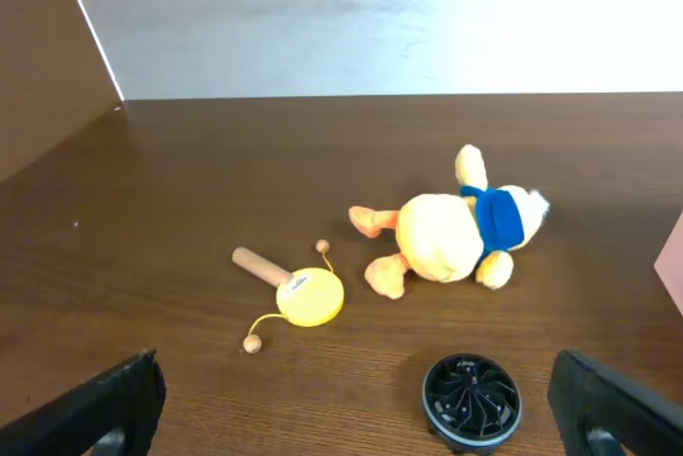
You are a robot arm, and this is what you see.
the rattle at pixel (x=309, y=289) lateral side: left
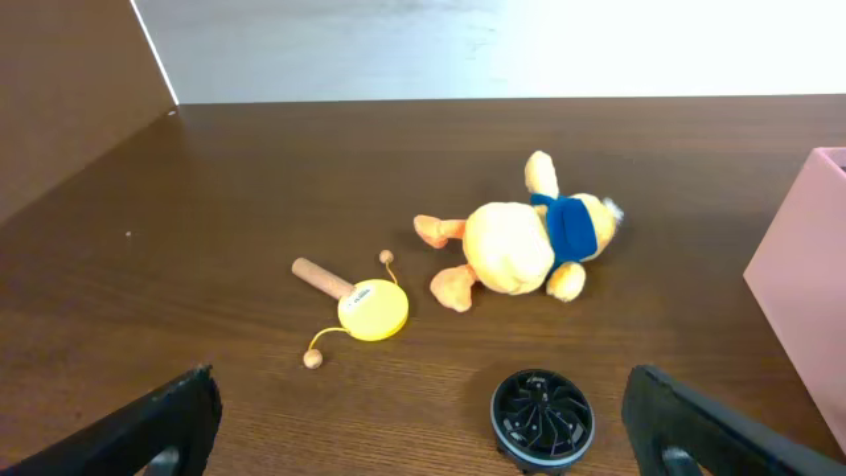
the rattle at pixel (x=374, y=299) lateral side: left
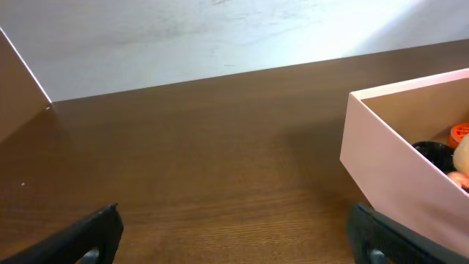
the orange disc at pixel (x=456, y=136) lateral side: right
